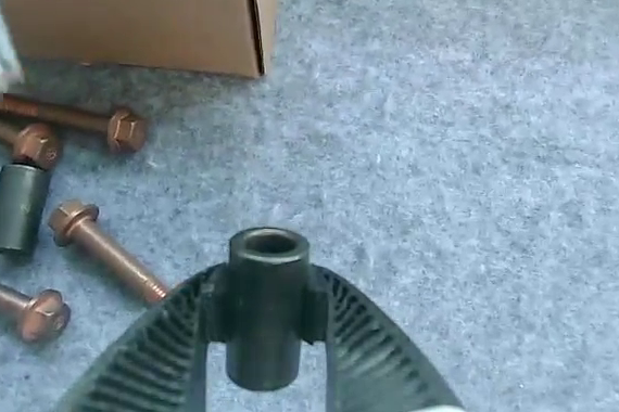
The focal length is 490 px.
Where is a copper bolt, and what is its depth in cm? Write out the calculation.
Location: (73, 220)
Edges: (53, 210), (155, 275)
Size in the image = sqrt((155 - 53)**2 + (275 - 210)**2) = 121 px
True size ~ 4.6 cm
Depth = focal length * true size / size in the image = 490 * 4.6 / 121 = 18.6 cm
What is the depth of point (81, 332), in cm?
19.4
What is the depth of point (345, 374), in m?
0.089
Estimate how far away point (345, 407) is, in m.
0.082
